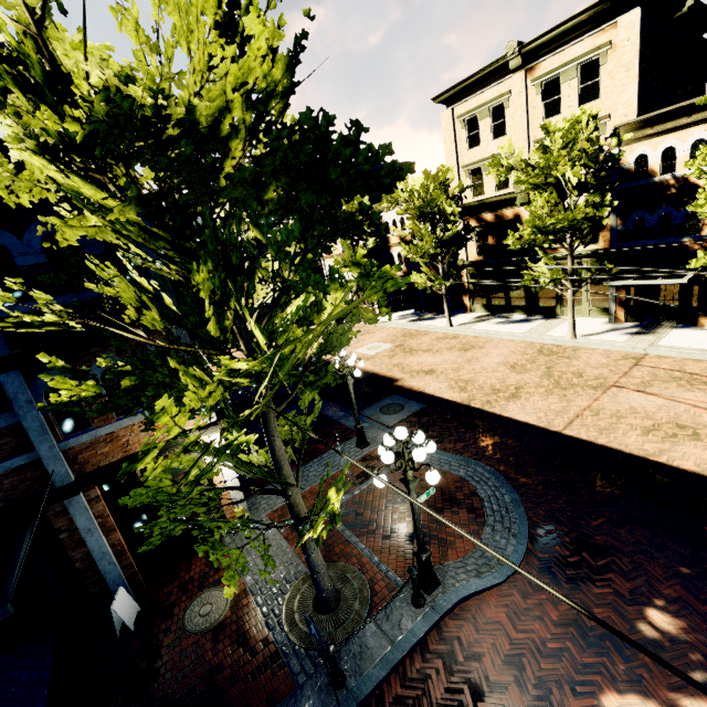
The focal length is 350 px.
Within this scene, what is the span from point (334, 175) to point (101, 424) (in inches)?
290

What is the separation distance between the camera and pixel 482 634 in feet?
20.8

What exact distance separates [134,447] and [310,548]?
4657 millimetres

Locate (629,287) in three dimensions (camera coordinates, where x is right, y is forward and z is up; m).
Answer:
(14.53, 18.64, 3.47)

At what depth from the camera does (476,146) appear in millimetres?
23156

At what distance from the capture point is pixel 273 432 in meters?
6.17

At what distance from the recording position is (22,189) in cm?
372

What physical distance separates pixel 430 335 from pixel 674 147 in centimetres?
1485

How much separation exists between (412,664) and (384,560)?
6.81 feet

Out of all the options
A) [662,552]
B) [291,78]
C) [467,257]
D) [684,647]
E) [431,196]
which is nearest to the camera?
[291,78]

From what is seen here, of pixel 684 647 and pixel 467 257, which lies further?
pixel 467 257

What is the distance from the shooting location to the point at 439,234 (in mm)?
23375

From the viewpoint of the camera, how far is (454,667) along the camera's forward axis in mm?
5957

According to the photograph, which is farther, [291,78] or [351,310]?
[351,310]

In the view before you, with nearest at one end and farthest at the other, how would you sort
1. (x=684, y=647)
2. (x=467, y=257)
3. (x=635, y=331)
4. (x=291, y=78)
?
(x=291, y=78)
(x=684, y=647)
(x=635, y=331)
(x=467, y=257)

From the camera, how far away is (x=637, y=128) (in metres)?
16.2

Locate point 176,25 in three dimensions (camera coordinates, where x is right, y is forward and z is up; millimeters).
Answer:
(-1996, 3980, 3688)

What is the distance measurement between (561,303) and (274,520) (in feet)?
68.7

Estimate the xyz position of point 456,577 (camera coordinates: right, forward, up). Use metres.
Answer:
(2.15, 7.35, -4.65)

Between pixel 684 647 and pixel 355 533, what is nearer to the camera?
pixel 684 647

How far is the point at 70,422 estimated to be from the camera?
746 cm

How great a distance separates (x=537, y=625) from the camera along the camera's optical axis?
20.7ft

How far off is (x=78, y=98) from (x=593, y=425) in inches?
551
